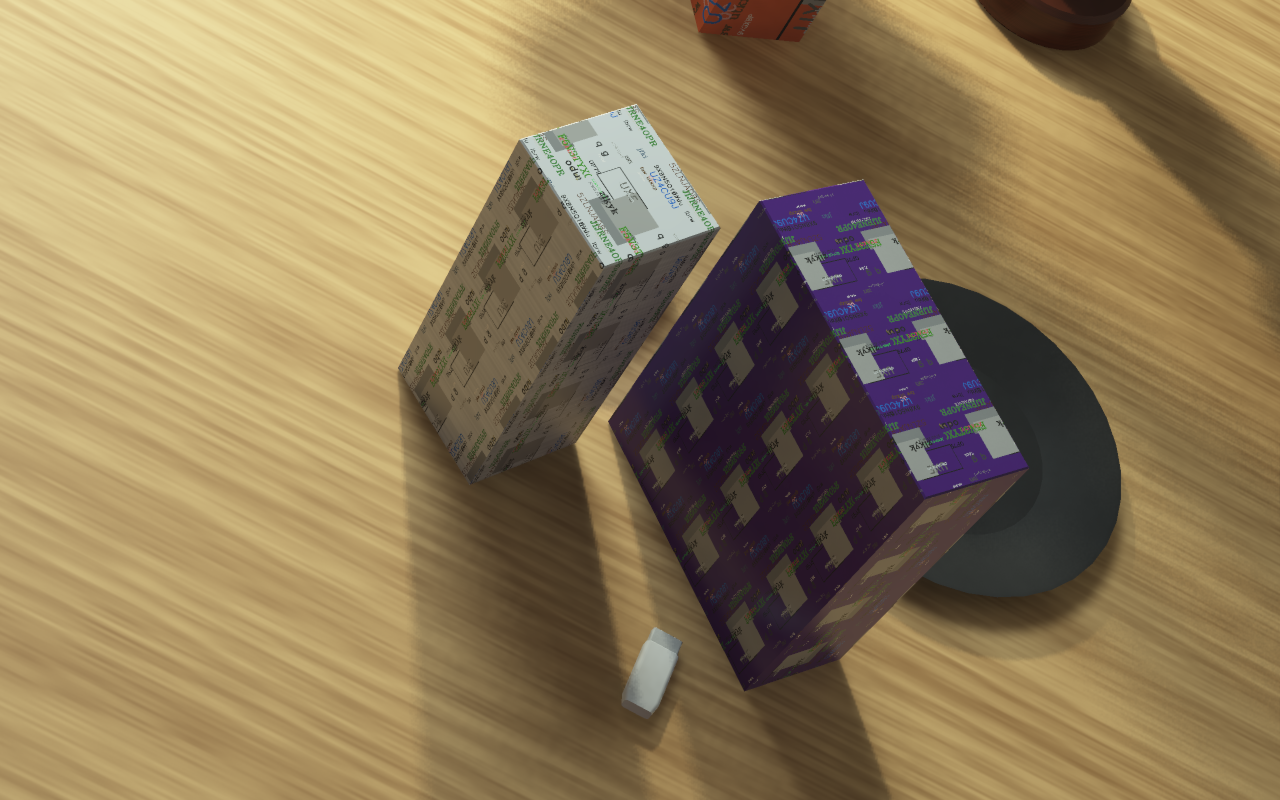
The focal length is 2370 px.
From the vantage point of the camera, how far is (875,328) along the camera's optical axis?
1.113 m

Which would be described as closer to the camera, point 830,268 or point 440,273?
point 830,268

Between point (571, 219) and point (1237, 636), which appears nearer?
point (571, 219)

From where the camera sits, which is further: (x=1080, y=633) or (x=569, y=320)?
(x=1080, y=633)

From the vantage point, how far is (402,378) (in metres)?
1.259

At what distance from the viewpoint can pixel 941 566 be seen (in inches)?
51.47

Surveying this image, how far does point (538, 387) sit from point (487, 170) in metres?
0.228

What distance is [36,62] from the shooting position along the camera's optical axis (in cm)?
127.9

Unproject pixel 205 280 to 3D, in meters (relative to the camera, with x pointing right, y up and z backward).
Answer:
(-0.228, 0.063, -1.246)

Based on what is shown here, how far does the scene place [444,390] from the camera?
1228 millimetres

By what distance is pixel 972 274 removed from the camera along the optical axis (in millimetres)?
1453

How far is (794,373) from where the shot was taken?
3.724 feet

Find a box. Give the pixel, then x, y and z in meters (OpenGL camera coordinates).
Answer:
(555, 290), at (-0.040, 0.052, -1.116)

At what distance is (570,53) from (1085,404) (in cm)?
37.3

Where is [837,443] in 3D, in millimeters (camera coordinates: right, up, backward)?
(93, -21, -1118)

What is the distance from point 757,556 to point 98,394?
341mm

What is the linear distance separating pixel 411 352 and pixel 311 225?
0.336 feet

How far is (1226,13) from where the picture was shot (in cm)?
167.9
